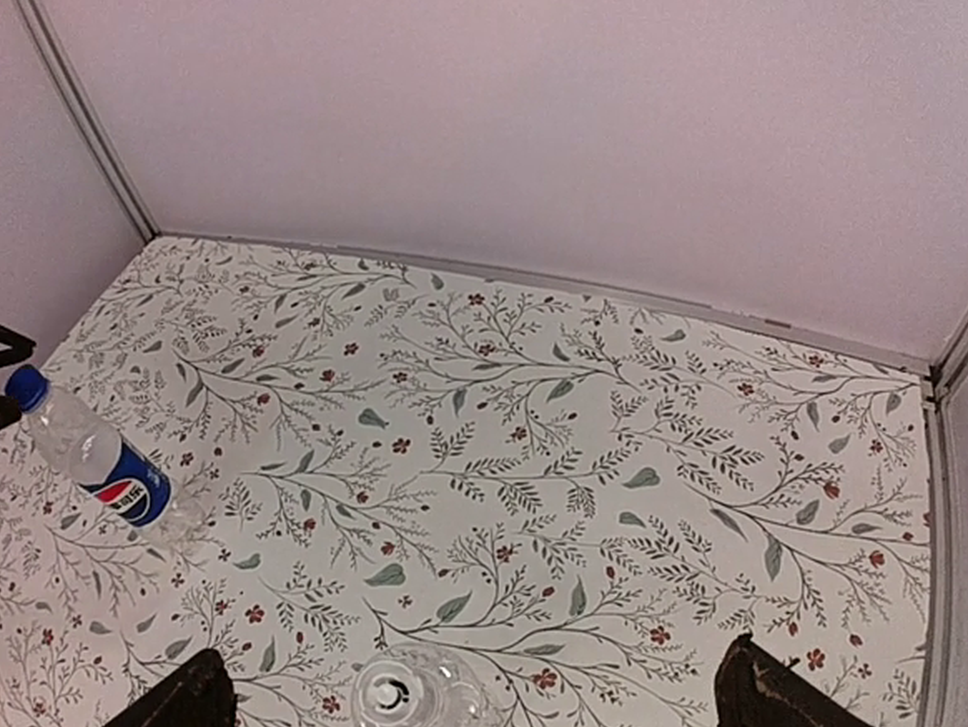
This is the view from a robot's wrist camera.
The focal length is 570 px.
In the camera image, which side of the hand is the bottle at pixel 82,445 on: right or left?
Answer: left
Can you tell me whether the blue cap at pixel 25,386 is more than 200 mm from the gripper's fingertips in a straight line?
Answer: yes
